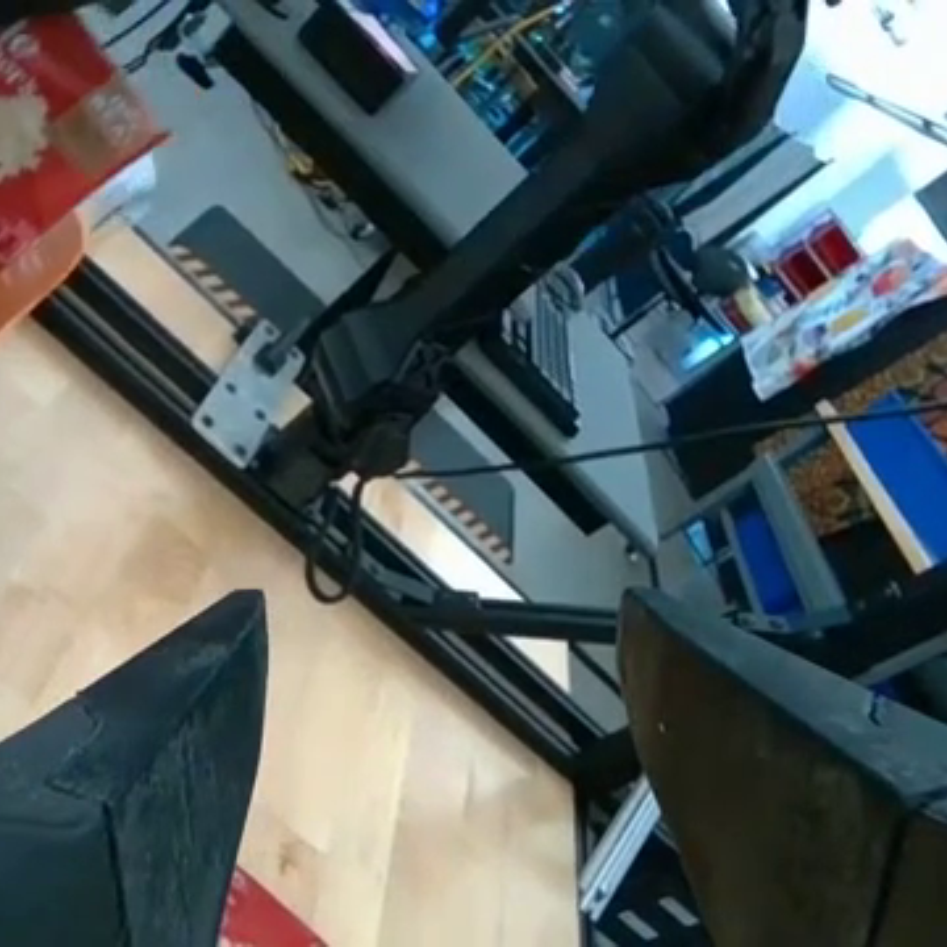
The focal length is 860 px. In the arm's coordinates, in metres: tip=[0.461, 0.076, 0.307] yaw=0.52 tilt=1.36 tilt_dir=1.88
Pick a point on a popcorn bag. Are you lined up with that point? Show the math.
Popcorn bag: at (9, 117)
Where the gripper would land if lowered straight down: left of the image
Offset right in the image: about -0.108 m (measured in the arm's xy plane; from this camera angle, the point appears right of the landing spot)
Offset up in the image: about 0.288 m
Image right, in the arm's axes = (cos(yaw), sin(yaw)) = (cos(0.52), sin(0.52)) = (0.868, 0.497)
Image up, in the arm's axes = (-sin(yaw), cos(yaw)) = (-0.497, 0.868)
Move = offset right * image right + offset up * image up = -0.108 * (0.868, 0.497) + 0.288 * (-0.497, 0.868) = (-0.237, 0.196) m
Target = tip + move = (0.461, 0.076) + (-0.237, 0.196) = (0.224, 0.272) m
Distance to move = sqrt((-0.237)^2 + 0.196^2) = 0.308 m
Lined up (within 0.02 m)? 0.308 >= 0.02, so no
